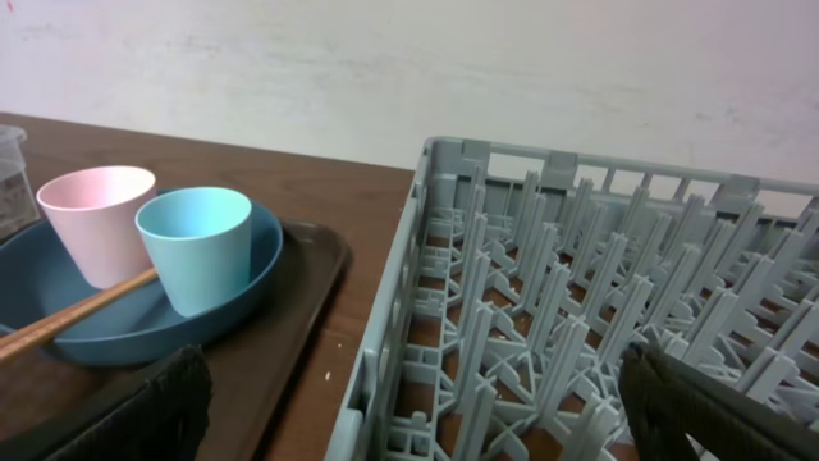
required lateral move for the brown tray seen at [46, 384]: left
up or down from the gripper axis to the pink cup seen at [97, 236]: down
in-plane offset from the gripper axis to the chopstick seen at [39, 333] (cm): left 20.5, then down 7.8
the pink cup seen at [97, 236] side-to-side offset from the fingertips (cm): left 22.5
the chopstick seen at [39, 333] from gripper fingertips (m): 0.246
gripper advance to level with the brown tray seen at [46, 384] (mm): 126
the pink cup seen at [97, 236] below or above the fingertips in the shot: above
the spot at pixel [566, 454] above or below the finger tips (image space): below
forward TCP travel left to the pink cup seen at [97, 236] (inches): 7.7
